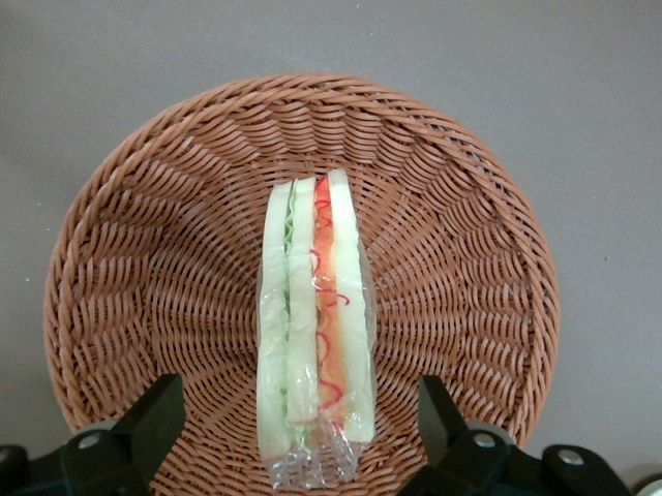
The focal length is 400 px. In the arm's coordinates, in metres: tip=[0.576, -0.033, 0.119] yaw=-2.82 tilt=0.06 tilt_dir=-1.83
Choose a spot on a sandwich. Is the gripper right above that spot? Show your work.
Sandwich: at (312, 331)
Going straight down, the gripper lands at: (304, 381)
Gap right in the picture ≈ 0.003 m
Gap up in the picture ≈ 0.017 m
Picture right, in the arm's axes = (cos(yaw), sin(yaw)) = (cos(-2.82), sin(-2.82)) = (-0.949, -0.316)
Picture up, in the arm's axes = (-sin(yaw), cos(yaw)) = (0.316, -0.949)
Move = gap right · picture right + gap up · picture up = 0.003 · (-0.949, -0.316) + 0.017 · (0.316, -0.949) = (0.003, -0.017) m
New position = tip + move = (0.576, -0.033) + (0.003, -0.017) = (0.579, -0.050) m
Distance to move = √(0.003² + (-0.017)²) = 0.017 m
Lined up (within 0.02 m)? 0.017 < 0.02, so yes
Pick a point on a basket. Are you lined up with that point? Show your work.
Basket: at (125, 259)
Going straight down, the gripper lands at: (304, 381)
Gap right in the picture ≈ -0.112 m
Gap up in the picture ≈ 0.040 m
Picture right, in the arm's axes = (cos(yaw), sin(yaw)) = (cos(-2.82), sin(-2.82)) = (-0.949, -0.316)
Picture up, in the arm's axes = (-sin(yaw), cos(yaw)) = (0.316, -0.949)
Move = gap right · picture right + gap up · picture up = -0.112 · (-0.949, -0.316) + 0.040 · (0.316, -0.949) = (0.119, -0.003) m
New position = tip + move = (0.576, -0.033) + (0.119, -0.003) = (0.695, -0.036) m
Distance to move = √(0.119² + (-0.003)²) = 0.119 m
Lined up (within 0.02 m)? 0.119 ≥ 0.02, so no
